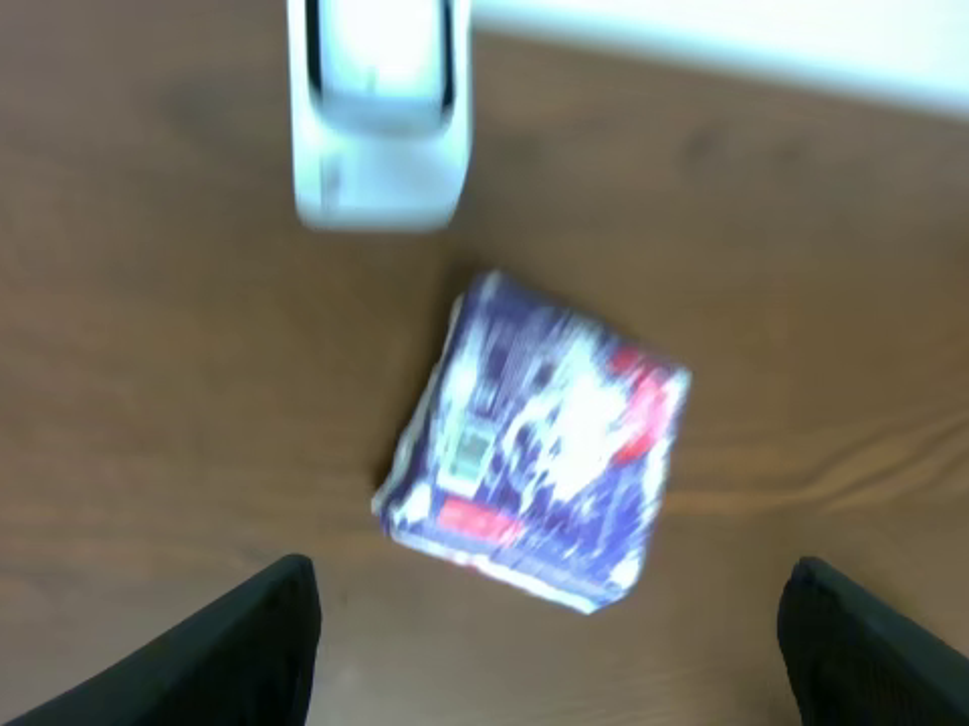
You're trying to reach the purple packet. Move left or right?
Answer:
Left.
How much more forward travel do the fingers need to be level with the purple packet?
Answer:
17.2 cm.
